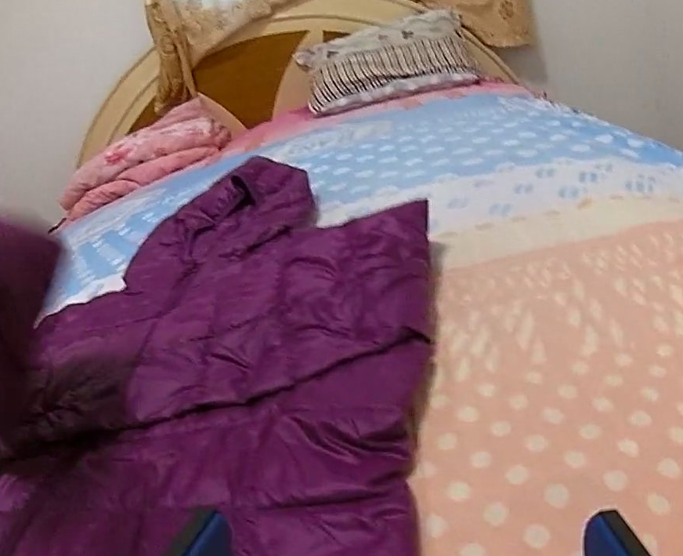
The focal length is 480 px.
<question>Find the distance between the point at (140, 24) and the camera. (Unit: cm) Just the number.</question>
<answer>166.9</answer>
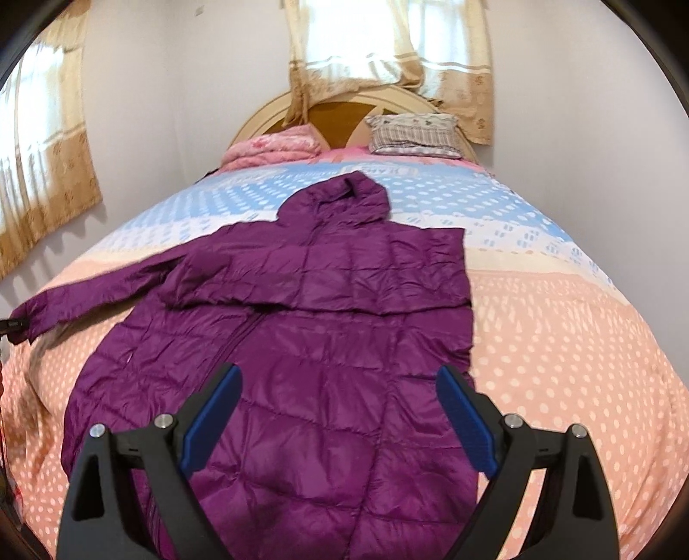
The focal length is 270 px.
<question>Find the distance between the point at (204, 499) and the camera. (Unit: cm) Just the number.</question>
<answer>11.4</answer>
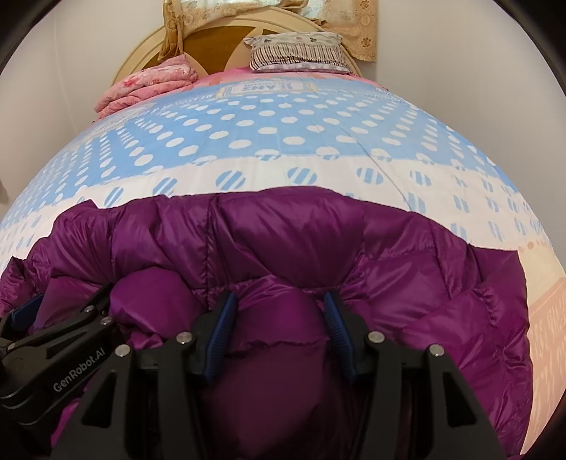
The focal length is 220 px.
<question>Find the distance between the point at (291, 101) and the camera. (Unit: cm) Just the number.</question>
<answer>40.1</answer>
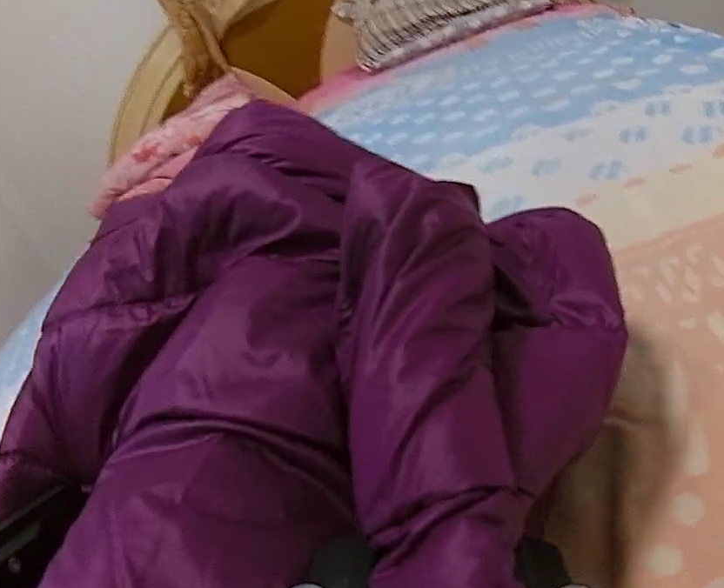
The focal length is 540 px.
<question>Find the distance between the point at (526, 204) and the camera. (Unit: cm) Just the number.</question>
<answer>33.0</answer>
